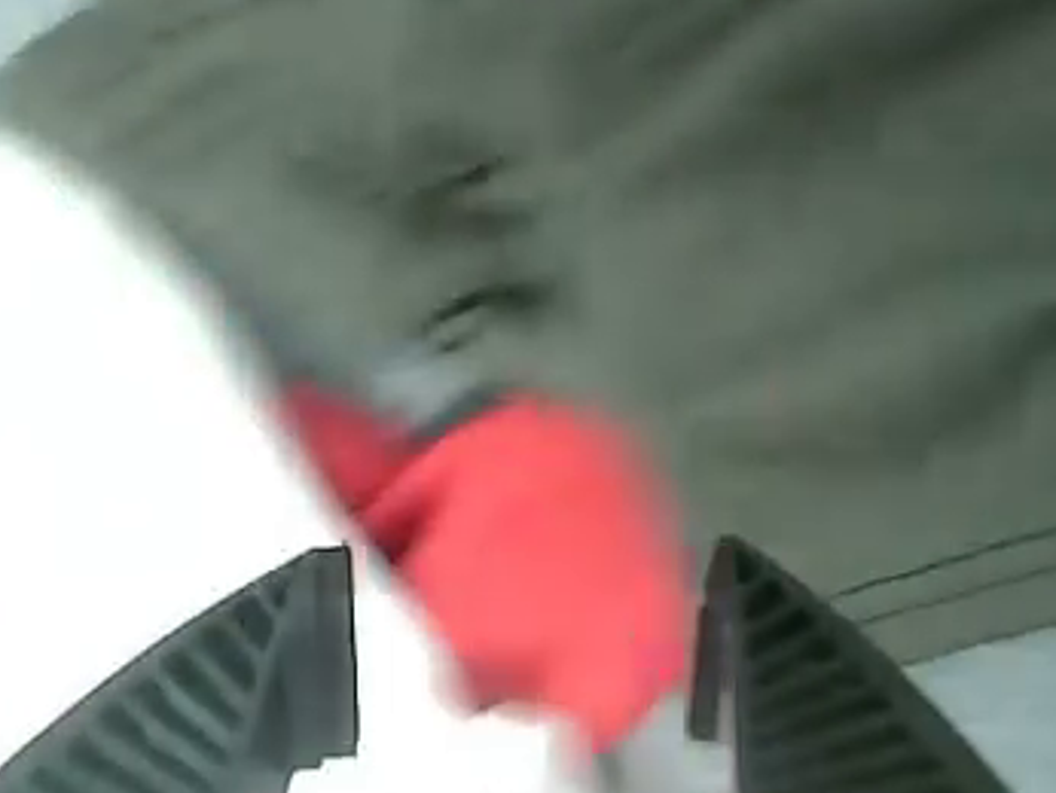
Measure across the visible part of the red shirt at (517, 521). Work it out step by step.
Real span ≈ 5.0 cm
Opposite edges: (409, 596), (628, 446)
Span in pixels = √((628 − 409)² + (596 − 446)²) = 265 px
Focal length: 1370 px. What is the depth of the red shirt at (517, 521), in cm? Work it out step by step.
Depth = focal length × real span / span in pixels = 1370 × 5.0 / 265 = 25.8 cm
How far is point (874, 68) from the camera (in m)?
0.266
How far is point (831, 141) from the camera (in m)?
0.268
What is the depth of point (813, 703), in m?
0.105
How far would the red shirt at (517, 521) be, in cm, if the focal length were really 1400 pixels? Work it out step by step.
Depth = focal length × real span / span in pixels = 1400 × 5.0 / 265 = 26.4 cm
